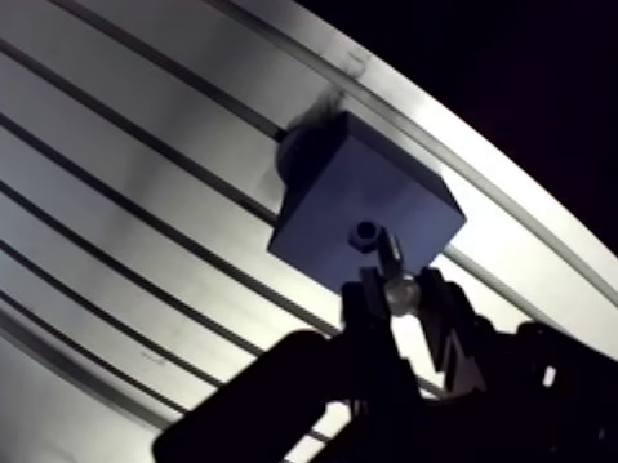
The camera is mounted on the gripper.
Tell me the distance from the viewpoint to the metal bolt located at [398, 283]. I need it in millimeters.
172 mm
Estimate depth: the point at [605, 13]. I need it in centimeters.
77 cm
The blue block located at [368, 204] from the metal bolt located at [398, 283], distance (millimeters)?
76 mm
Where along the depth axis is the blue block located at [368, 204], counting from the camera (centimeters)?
24 cm
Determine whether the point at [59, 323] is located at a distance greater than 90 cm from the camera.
no
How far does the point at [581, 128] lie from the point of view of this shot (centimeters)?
86 cm
